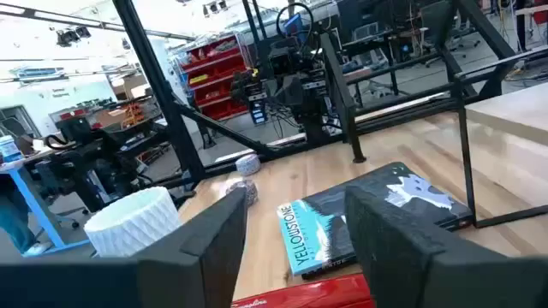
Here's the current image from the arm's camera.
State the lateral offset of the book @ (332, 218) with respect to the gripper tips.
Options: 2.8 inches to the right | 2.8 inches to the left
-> 2.8 inches to the right
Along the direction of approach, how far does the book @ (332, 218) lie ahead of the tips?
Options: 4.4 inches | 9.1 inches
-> 9.1 inches
